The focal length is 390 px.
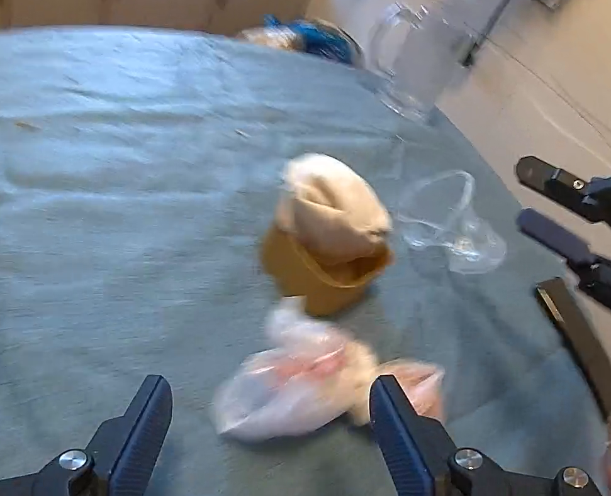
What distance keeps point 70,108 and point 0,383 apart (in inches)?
8.99

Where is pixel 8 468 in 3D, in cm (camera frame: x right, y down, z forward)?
(-11.6, 8.5, 10.0)

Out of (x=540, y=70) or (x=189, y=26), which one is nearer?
(x=540, y=70)

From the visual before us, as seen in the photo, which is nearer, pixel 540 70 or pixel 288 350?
pixel 288 350

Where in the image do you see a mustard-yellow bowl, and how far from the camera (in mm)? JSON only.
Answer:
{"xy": [319, 278], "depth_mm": 201}

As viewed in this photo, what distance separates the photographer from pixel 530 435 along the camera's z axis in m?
0.216

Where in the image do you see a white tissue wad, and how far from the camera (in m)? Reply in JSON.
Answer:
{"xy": [331, 209], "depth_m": 0.189}

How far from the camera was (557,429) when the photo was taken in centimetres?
23.1

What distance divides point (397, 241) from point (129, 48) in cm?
35.1

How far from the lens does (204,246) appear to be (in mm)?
217

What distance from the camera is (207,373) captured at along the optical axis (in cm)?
16.7

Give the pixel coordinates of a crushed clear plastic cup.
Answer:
[451,221]

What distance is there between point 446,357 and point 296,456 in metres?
0.126

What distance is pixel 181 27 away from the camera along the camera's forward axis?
1.161m

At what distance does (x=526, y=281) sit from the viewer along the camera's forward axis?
34.8 cm

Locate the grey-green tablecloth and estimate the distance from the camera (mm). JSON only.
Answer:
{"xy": [36, 253], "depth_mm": 168}

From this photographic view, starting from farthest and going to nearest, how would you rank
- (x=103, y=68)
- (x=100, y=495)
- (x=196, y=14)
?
(x=196, y=14) > (x=103, y=68) > (x=100, y=495)

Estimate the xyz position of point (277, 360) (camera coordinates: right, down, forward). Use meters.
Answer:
(-0.011, 0.046, 0.152)

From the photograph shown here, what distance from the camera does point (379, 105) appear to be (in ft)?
1.595

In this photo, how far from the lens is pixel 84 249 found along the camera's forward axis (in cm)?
18.3

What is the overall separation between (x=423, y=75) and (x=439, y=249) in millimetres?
290
